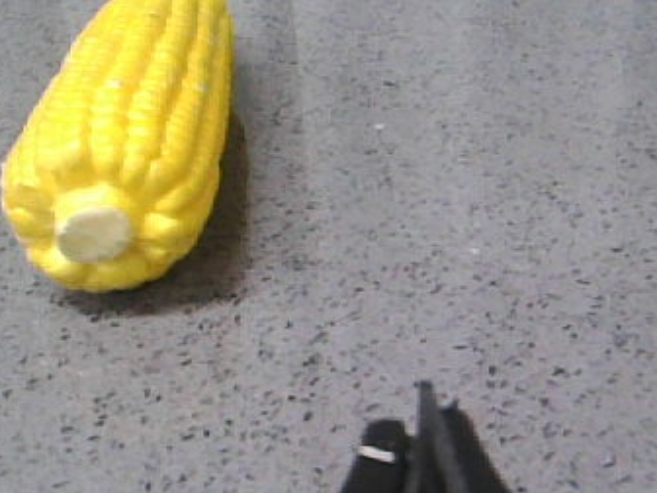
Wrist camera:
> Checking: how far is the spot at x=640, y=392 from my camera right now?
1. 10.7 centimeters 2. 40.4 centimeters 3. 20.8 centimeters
3
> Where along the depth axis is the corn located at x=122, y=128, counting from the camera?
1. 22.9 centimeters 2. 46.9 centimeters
1
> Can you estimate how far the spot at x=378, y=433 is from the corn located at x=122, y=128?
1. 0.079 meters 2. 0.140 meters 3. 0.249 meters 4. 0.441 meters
2
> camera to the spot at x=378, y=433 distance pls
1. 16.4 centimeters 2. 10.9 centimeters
2
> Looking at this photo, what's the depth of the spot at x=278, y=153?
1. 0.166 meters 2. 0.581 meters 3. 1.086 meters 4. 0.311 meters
4
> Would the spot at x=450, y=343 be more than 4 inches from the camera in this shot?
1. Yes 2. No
1
